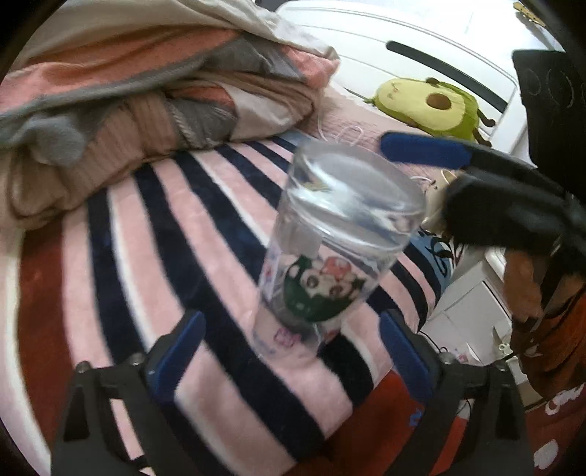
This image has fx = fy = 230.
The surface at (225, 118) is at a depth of 30.3 cm.
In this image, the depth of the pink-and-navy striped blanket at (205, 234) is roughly 20.8 cm.
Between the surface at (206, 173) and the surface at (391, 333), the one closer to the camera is the surface at (391, 333).
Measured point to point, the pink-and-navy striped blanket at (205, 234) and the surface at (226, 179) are 10.4 cm apart.
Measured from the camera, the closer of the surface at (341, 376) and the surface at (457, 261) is the surface at (341, 376).
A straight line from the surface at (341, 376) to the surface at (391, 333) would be 8.4 cm long.
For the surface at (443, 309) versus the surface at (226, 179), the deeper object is the surface at (443, 309).
